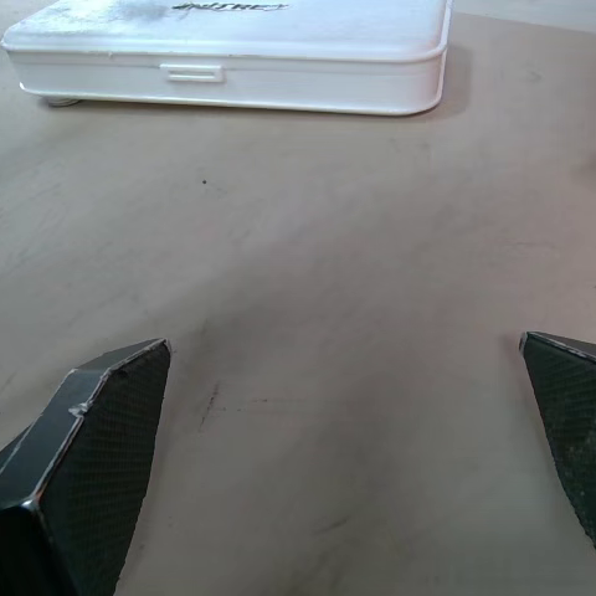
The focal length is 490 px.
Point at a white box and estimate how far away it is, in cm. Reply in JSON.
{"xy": [235, 51], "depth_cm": 17.7}
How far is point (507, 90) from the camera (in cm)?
20.0
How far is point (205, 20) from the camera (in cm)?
19.5
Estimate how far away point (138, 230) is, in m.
0.146
